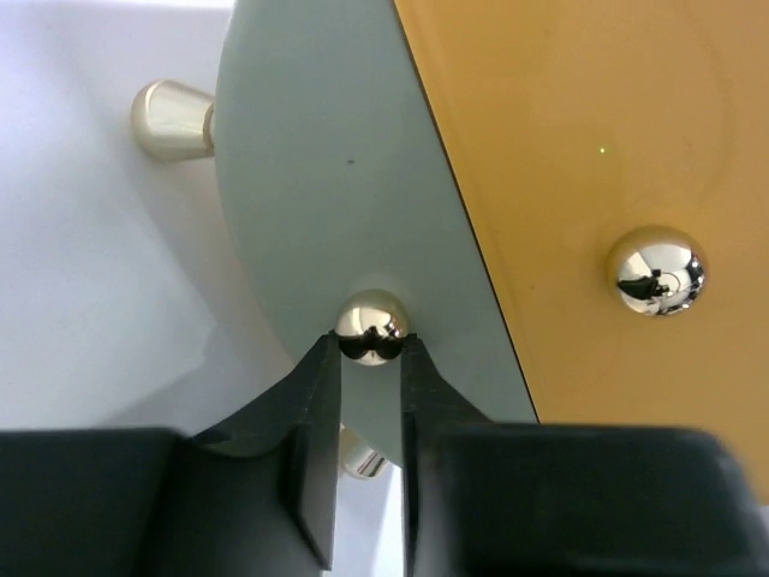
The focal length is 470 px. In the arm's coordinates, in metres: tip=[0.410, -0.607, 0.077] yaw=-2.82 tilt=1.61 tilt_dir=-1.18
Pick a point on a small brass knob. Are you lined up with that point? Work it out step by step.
Small brass knob: pixel (655, 261)
Where the gripper would land if lowered vertically: (367, 347)
Error right in the picture ≈ -0.009 m (measured parallel to the ground, though from here the point appears right of the landing spot)
Error up in the picture ≈ -0.011 m (measured parallel to the ground, though from here the point appears above the landing spot)
Picture right, in the arm's axes = (cos(yaw), sin(yaw)) = (cos(-2.82), sin(-2.82)) = (-0.949, -0.316)
Picture up, in the arm's axes = (-sin(yaw), cos(yaw)) = (0.316, -0.949)
Move = error right × picture right + error up × picture up = -0.009 × (-0.949, -0.316) + (-0.011) × (0.316, -0.949) = (0.005, 0.013) m
Goal = tip + move = (0.410, -0.607) + (0.005, 0.013) = (0.415, -0.594) m
Distance to move = √(0.005² + 0.013²) = 0.014 m
Lined up (within 0.02 m)? 0.014 < 0.02, so yes
